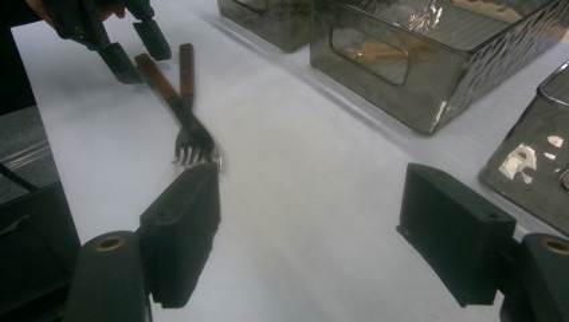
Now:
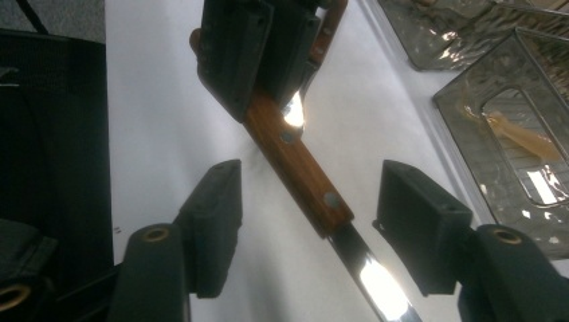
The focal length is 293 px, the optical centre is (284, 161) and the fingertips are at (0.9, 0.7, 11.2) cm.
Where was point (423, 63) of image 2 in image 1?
[291, 44]
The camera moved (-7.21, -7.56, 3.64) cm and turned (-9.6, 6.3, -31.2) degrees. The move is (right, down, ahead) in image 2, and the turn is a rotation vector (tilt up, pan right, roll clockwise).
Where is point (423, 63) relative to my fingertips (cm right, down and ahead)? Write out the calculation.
Same point in image 1: (291, 44)
Lens distortion: small
Corrected for the turn = (291, 44) rotated by (9.6, -6.3, 31.2) degrees = (337, 0)
Parallax in x = 337 − 423 = -86 px
Pixels from centre = 337 − 284 = 53 px
Depth = (focal length × move right − pixels from centre × move ahead) ÷ parallax = (293 × (-7.21) − 53 × 3.64) ÷ (-86) = (-2112.53 − 192.92) ÷ (-86) = -2305.45 ÷ (-86) = 26.8 cm
Right of the camera ≈ 12.8 cm
Down from the camera ≈ -9.0 cm
From the fingertips = (right, down, depth) − fingertips = (12.8, -9.0, 26.8) − (0.9, 0.7, 11.2) = (11.9, -9.7, 15.6) cm
If I closed now, would that point be between the fingertips? no
